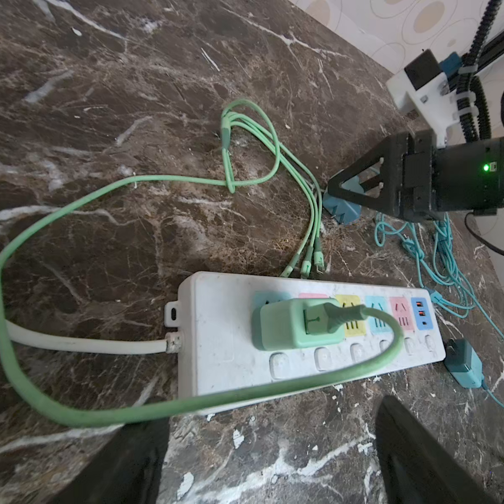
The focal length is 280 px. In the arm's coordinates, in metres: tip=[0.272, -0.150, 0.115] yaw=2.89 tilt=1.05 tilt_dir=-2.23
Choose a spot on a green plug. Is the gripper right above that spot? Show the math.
Green plug: at (290, 324)
Where the gripper would land: (188, 405)
Error right in the image ≈ 0.036 m
Error up in the image ≈ 0.038 m
Image right, in the arm's axes = (cos(yaw), sin(yaw)) = (cos(2.89), sin(2.89)) = (-0.969, 0.249)
Image up, in the arm's axes = (-sin(yaw), cos(yaw)) = (-0.249, -0.969)
Move = error right · image right + error up · image up = 0.036 · (-0.969, 0.249) + 0.038 · (-0.249, -0.969) = (-0.044, -0.028) m
Goal = tip + move = (0.272, -0.150) + (-0.044, -0.028) = (0.228, -0.178) m
Length of the move = √((-0.044)² + (-0.028)²) = 0.052 m
Lined up (within 0.02 m)? 0.052 ≥ 0.02, so no
